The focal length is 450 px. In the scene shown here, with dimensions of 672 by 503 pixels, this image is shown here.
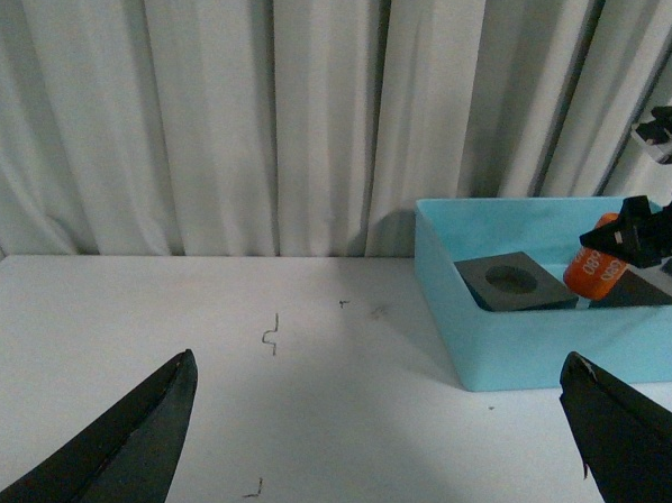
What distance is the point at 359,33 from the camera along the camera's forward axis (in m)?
0.478

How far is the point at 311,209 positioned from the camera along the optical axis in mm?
590

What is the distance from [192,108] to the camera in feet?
1.664

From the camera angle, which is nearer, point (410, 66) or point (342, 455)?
point (342, 455)

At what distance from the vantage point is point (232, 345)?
18.92 inches

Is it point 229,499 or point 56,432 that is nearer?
point 229,499

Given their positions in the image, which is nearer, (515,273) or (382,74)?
(515,273)

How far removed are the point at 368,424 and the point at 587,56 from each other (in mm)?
472

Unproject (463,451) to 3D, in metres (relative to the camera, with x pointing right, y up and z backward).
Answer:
(0.108, -0.169, -0.374)

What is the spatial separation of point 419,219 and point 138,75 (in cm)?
36.5

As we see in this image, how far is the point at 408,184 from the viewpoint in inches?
22.37

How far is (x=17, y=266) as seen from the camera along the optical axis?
0.597m

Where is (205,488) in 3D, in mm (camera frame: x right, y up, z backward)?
(-101, -184, -338)

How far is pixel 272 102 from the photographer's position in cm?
51.9

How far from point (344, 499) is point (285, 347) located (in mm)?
178

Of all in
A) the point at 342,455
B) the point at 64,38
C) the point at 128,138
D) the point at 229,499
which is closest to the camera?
the point at 229,499

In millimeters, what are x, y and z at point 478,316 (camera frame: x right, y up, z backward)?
(122, -56, -386)

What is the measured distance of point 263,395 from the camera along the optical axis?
42.2cm

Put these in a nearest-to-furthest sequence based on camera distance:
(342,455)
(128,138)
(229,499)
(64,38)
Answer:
(229,499)
(342,455)
(64,38)
(128,138)

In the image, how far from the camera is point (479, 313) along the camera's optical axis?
0.383 meters

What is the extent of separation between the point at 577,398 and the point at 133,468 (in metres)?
0.088

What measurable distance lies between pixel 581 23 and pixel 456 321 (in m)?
0.353

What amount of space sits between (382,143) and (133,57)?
29.2 cm
